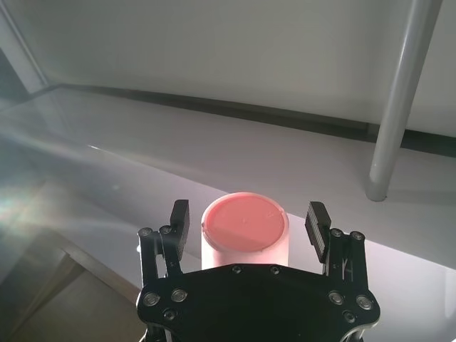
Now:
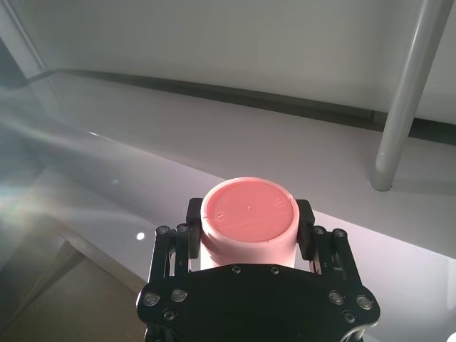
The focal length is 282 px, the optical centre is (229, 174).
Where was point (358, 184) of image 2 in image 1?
[354, 194]
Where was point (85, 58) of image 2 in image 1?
[86, 73]
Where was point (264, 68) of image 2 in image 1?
[261, 82]
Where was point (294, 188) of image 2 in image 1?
[292, 199]
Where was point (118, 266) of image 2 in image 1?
[119, 278]
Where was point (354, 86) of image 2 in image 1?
[348, 100]
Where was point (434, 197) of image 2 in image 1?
[427, 207]
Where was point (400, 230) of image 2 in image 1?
[395, 239]
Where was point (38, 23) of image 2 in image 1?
[41, 41]
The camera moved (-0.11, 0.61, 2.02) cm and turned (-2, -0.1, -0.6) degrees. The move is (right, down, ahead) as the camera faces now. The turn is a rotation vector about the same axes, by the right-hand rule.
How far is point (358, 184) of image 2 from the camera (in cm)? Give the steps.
In image 1: (354, 194)
Lens distortion: small
Without the rotation = (354, 194) rotated by (2, 0.1, 0.6) degrees = (354, 185)
Disparity in x = 354 - 358 = -4 px, too small to triangulate
Depth by eye ≈ 69.5 cm
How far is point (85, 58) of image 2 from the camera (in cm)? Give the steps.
In image 1: (86, 73)
Lens distortion: small
Without the rotation = (86, 73) rotated by (2, 0.1, 0.6) degrees = (86, 60)
Disparity in y = 60 - 58 = 2 px, too small to triangulate
Depth by eye ≈ 147.6 cm
